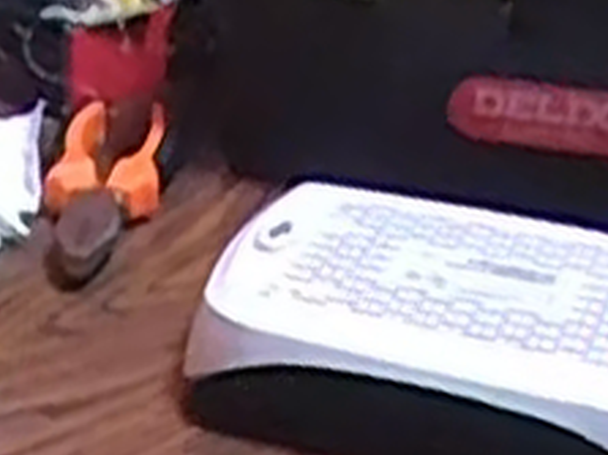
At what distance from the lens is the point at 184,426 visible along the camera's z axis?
53.5 cm

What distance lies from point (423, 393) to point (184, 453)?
0.078m

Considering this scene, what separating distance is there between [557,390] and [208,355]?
109 millimetres

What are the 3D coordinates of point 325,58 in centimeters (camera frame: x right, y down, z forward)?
(0.9, -7.1, 70.8)

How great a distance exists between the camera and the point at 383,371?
0.504 metres

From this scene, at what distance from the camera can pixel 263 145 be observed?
81.4 centimetres

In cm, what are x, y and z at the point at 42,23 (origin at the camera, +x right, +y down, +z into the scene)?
(-11.5, -9.0, 73.0)

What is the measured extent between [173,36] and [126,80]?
3.1 centimetres

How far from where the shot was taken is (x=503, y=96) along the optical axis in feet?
2.159

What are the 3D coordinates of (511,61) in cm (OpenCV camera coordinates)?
(7.7, -6.2, 64.4)

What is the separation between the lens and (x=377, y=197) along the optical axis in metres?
0.597

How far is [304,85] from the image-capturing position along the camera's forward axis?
0.743m

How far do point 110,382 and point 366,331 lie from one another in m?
0.094

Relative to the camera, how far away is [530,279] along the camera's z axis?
0.560 metres

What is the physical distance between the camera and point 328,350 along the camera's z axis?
50.8 centimetres

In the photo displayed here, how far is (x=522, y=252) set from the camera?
1.905 feet

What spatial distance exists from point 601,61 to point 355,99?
0.469ft
